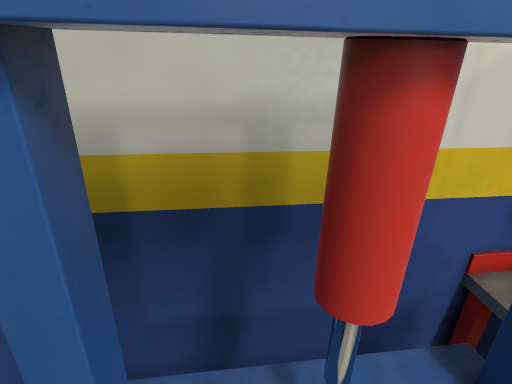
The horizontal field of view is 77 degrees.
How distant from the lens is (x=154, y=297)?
2.448 ft

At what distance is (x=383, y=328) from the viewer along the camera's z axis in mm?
901

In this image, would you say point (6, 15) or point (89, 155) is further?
point (89, 155)

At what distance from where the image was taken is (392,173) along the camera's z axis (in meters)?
0.251

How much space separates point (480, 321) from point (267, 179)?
704 millimetres

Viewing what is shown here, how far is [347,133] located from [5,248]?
0.274 meters

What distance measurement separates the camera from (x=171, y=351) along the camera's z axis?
32.51 inches

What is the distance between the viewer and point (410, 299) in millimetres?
867

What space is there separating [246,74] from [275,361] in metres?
0.759

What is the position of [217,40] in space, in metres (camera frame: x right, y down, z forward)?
(-0.065, -0.255, 0.540)

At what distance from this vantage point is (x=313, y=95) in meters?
0.600

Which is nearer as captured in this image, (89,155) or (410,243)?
(410,243)

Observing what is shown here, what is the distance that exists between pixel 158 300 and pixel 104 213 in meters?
0.249

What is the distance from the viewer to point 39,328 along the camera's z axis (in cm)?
27.1

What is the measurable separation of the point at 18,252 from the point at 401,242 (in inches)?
12.09

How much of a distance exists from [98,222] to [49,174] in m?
0.450

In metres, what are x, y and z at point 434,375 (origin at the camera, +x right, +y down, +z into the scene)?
(0.309, 0.317, 0.555)

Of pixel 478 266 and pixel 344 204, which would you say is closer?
pixel 344 204

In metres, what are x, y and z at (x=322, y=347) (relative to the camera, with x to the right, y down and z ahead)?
(0.186, 0.435, 0.899)

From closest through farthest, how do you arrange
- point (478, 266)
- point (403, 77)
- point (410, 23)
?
point (410, 23) < point (403, 77) < point (478, 266)

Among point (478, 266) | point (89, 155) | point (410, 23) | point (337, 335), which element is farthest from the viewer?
point (478, 266)

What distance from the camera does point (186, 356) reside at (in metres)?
0.841

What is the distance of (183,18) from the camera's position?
0.165m
